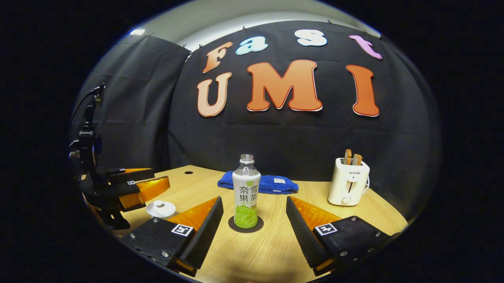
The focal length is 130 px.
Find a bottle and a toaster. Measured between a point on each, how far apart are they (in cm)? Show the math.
Bottle: pixel (245, 192), depth ≈ 21.8 cm
Toaster: pixel (349, 181), depth ≈ 26.0 cm
Gap in the image plane ≈ 27.9 cm
Depth gap = 26.0 - 21.8 = 4.2 cm
Total distance = √(gap in the image plane² + depth gap²) = √(27.9² + 4.2²) = 28.2 cm
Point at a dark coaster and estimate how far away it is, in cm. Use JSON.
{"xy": [248, 230], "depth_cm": 22.4}
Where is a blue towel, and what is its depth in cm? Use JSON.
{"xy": [272, 184], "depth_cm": 45.6}
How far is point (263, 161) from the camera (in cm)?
58.4
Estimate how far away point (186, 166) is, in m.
0.759
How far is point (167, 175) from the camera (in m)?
0.546
